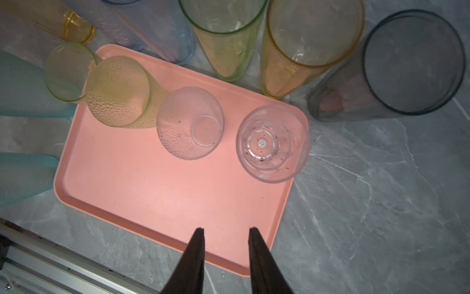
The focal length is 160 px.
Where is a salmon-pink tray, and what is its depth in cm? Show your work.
Pixel: (160, 195)
Endpoints: (72, 122), (287, 197)
Apparent span = √((287 − 72)² + (197 − 122)²) = 228 px
True span ≈ 38.5 cm
Distance from the camera = focal length × true span / apparent span = 160 × 38.5 / 228 = 27.0 cm
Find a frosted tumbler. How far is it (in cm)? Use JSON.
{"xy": [229, 33], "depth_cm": 14.3}
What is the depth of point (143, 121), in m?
0.197
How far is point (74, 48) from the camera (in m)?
0.213
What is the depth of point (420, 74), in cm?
16.0
